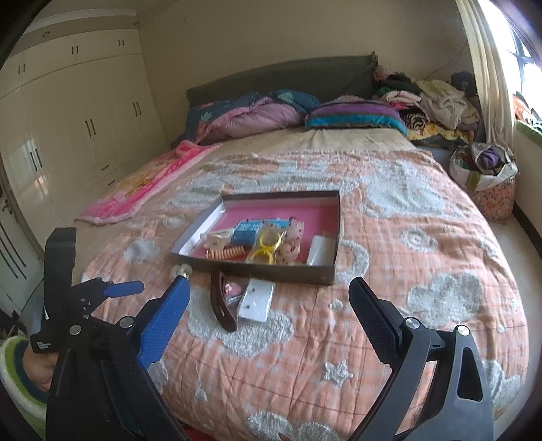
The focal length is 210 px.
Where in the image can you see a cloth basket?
(487,183)

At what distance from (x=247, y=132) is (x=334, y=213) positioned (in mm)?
1157

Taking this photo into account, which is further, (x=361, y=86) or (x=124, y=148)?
(x=124, y=148)

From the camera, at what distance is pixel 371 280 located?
0.270 m

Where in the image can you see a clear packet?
(255, 300)

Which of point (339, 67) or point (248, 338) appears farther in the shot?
point (339, 67)

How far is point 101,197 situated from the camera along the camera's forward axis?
1075 millimetres

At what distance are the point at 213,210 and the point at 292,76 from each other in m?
1.890

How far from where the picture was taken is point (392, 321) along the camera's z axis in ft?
0.236

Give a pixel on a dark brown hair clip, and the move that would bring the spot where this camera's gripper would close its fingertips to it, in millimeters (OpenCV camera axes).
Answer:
[222,307], offset (-67, 82, 140)

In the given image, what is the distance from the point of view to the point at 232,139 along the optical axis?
4.692 feet

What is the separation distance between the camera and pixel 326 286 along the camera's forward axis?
28.4 cm

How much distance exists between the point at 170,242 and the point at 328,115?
3.643 feet

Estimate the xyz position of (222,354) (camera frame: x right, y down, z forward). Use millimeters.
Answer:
(-62, 174, 229)

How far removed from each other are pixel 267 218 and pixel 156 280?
274mm

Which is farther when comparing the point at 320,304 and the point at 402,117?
the point at 402,117

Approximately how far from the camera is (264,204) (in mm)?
503

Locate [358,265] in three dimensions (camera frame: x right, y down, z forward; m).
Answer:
(0.138, 0.067, 0.300)

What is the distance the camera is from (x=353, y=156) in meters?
0.685

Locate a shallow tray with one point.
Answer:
(288, 269)

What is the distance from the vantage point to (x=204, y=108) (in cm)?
137.8

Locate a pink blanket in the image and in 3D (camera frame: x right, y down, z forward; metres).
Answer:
(142, 190), at (-0.578, -0.144, 0.809)
